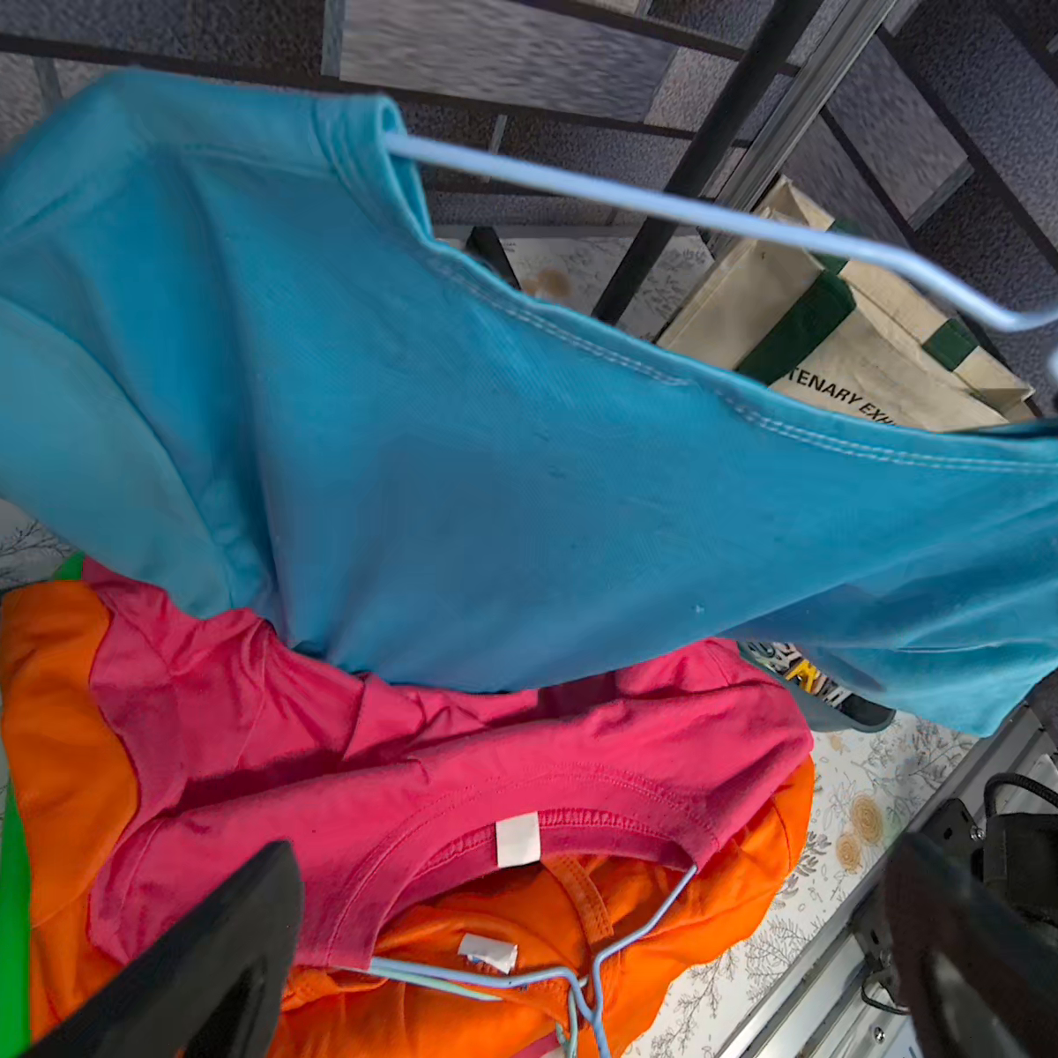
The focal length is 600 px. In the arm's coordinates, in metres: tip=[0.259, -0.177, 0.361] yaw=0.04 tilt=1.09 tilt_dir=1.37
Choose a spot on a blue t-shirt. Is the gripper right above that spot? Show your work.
Blue t-shirt: pixel (180, 343)
Spot straight below the gripper: (367, 906)
Gap right in the picture ≈ -0.101 m
Gap up in the picture ≈ 0.123 m
Picture right, in the arm's axes = (cos(yaw), sin(yaw)) = (cos(0.04), sin(0.04)) = (0.999, 0.040)
Picture up, in the arm's axes = (-sin(yaw), cos(yaw)) = (-0.040, 0.999)
Move = gap right · picture right + gap up · picture up = -0.101 · (0.999, 0.040) + 0.123 · (-0.040, 0.999) = (-0.106, 0.119) m
Target = tip + move = (0.259, -0.177) + (-0.106, 0.119) = (0.153, -0.058) m
Distance to move = √((-0.106)² + 0.119²) = 0.159 m
Lined up (within 0.02 m)? 0.159 ≥ 0.02, so no
